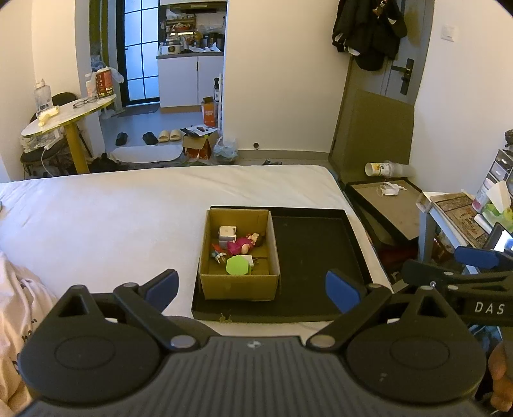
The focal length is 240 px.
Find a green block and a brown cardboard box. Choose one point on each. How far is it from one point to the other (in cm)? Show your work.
Green block: at (237, 265), depth ~ 48.1 cm
Brown cardboard box: at (259, 285), depth ~ 44.3 cm
Offset across the image ~ 5.3 cm
Depth offset = 48.1 - 44.3 = 3.8 cm
Straight-line distance = sqrt(offset across the image**2 + depth offset**2) = sqrt(5.3**2 + 3.8**2) = 6.5 cm
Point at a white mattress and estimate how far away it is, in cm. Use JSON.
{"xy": [102, 232], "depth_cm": 61.3}
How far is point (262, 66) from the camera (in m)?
1.443
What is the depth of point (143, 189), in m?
0.777
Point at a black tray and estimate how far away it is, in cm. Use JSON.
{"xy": [316, 241], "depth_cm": 64.6}
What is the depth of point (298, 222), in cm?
70.1
